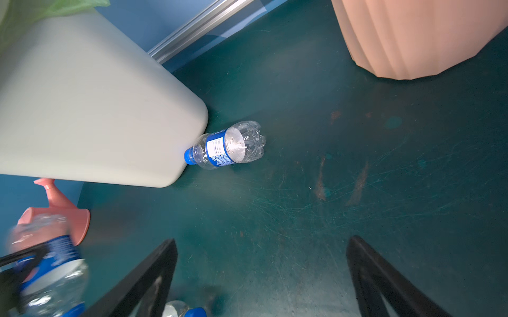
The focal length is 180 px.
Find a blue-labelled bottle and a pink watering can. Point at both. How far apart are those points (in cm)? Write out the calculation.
Blue-labelled bottle: at (228, 147), depth ≈ 27.0 cm
Pink watering can: at (60, 207), depth ≈ 47.3 cm
Offset in the image plane ≈ 50.3 cm
Depth offset = 47.3 − 27.0 = 20.3 cm
Total distance = √(offset in the image plane² + depth offset²) = √(50.3² + 20.3²) = 54.2 cm
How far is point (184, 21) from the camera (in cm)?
41.8
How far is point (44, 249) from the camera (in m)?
0.246
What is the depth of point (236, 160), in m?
0.277
